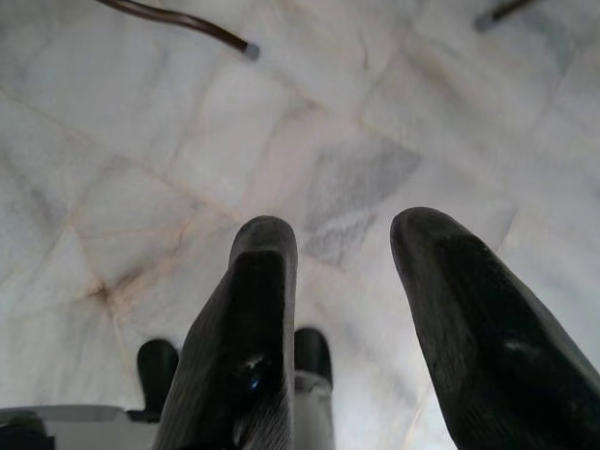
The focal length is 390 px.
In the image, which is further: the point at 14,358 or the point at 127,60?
the point at 127,60

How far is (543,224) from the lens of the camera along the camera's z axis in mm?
649

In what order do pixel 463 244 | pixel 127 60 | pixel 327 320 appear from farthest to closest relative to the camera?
pixel 127 60 > pixel 327 320 > pixel 463 244

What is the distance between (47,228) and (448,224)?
30.25 inches

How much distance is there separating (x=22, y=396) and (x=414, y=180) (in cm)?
74.7

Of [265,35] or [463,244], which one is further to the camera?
[265,35]

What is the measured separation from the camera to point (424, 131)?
0.681 m

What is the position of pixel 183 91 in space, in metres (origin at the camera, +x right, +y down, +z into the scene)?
(-0.219, -0.249, 0.721)

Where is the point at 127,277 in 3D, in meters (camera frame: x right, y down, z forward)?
(-0.296, 0.089, 0.664)

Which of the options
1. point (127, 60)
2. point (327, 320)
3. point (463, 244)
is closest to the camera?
point (463, 244)

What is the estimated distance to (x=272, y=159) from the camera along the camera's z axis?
68.6cm

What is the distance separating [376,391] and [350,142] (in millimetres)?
414

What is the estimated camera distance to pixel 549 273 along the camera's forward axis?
25.10 inches

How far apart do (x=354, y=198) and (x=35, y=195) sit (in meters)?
0.573

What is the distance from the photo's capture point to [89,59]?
79.7 centimetres

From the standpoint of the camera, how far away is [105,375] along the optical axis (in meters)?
0.642

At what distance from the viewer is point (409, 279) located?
0.296 feet

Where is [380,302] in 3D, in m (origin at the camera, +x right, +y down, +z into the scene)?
(0.131, 0.127, 0.637)

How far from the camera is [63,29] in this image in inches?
32.89

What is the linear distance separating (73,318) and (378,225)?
54.0cm

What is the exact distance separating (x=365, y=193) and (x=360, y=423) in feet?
1.213

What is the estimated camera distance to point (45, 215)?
690 millimetres
